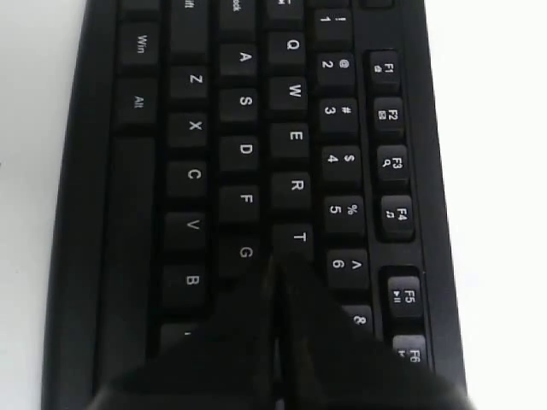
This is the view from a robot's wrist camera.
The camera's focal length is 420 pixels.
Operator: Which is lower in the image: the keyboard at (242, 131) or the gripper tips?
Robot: The gripper tips are lower in the image.
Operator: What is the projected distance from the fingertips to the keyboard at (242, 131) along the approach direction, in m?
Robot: Approximately 0.057 m.
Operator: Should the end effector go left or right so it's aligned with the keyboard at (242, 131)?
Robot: Left, that's it.
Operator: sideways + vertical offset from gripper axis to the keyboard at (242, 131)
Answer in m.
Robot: It's 0.013 m left and 0.037 m up in the gripper's frame.
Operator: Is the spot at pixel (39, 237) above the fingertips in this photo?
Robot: Yes.
